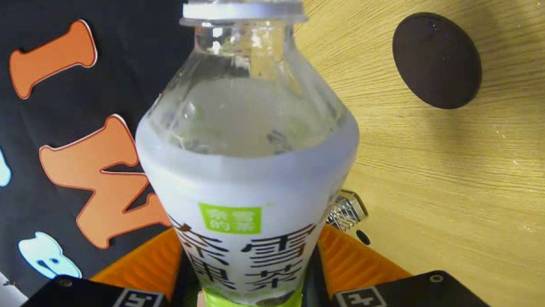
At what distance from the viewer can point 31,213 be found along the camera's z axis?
644mm

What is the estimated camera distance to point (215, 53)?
0.219 ft

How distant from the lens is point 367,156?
0.432 metres

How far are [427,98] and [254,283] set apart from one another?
25.1 centimetres

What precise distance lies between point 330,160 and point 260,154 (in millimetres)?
18

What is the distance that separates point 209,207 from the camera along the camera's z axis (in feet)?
0.223

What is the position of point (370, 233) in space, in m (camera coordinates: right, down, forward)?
(0.203, 0.200, 0.567)

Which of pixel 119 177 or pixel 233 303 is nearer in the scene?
pixel 233 303

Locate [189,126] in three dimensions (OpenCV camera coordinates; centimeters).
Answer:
(-1.9, -0.7, 6.6)

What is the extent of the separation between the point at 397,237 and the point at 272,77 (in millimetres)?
511

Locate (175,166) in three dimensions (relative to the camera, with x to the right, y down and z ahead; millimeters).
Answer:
(-22, 4, 65)

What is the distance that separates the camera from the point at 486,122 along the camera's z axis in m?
0.211

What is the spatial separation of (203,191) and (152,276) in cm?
6.2

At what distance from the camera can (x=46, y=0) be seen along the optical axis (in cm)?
56.5

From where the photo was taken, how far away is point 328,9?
1.011 ft

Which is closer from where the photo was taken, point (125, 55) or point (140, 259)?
point (140, 259)

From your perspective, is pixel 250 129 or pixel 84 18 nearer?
pixel 250 129

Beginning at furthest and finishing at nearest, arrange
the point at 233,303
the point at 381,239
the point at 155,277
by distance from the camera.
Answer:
the point at 381,239, the point at 233,303, the point at 155,277

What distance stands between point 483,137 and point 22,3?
1.165 meters

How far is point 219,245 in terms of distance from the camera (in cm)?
8.1

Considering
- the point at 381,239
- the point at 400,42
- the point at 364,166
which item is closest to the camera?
the point at 400,42

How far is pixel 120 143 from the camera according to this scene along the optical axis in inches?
26.49

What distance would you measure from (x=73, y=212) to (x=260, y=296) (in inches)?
31.32
